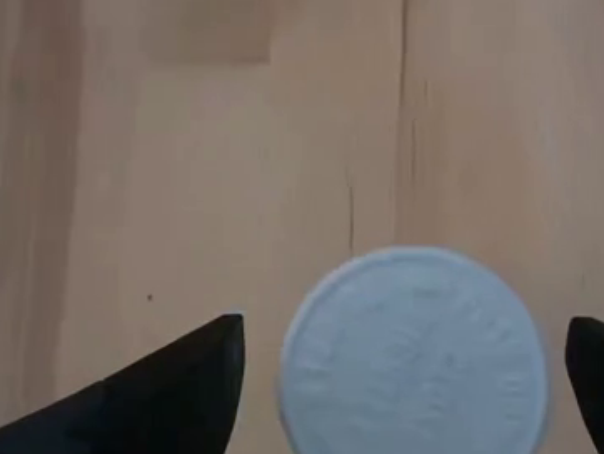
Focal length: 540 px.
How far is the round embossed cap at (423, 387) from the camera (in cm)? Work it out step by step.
Actual size ≈ 4.1 cm
Edge pixels: (281, 387), (546, 387)
Apparent size = 546 - 281 = 265 px
Distance = focal length * actual size / apparent size = 540 * 4.1 / 265 = 8.4 cm
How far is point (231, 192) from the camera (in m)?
0.19
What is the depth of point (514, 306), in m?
0.09
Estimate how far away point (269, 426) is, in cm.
17.6
